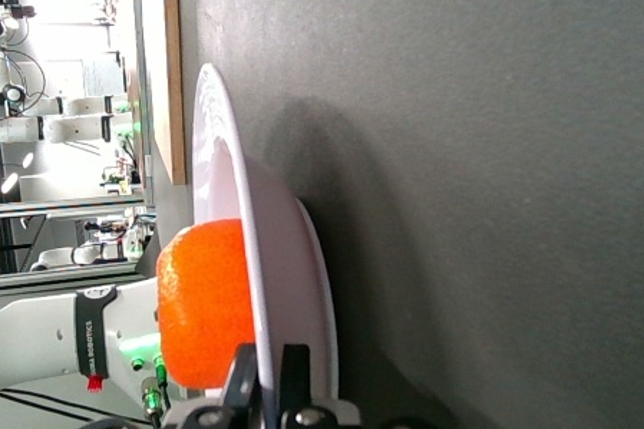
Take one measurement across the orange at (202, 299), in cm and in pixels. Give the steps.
Actual size ≈ 5.9 cm
Endpoints: (195, 226), (212, 387)
Apparent size = √((212 − 195)² + (387 − 226)²) = 162 px
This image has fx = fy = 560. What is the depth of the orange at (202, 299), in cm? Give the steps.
Distance from the camera = focal length × actual size / apparent size = 560 × 5.9 / 162 = 20.4 cm
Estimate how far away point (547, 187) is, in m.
0.097
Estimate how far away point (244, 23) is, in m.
0.313
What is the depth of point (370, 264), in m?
0.171
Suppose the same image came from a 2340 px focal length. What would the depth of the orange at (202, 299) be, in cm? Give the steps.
Distance from the camera = focal length × actual size / apparent size = 2340 × 5.9 / 162 = 85.2 cm
